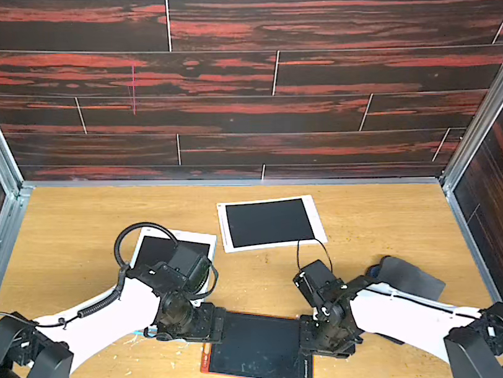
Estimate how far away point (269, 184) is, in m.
1.237
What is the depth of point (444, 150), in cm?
118.2
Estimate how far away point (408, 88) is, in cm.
102.9
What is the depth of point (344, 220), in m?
1.151
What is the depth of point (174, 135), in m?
1.124
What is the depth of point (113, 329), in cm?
56.2
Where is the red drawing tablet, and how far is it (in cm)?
(263, 351), 90.9 cm
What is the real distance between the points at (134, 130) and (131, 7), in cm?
30.2
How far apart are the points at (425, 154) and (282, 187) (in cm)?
37.8
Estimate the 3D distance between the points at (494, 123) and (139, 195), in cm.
89.3
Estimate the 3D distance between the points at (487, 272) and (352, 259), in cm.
33.7
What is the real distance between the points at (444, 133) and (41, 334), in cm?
106.8
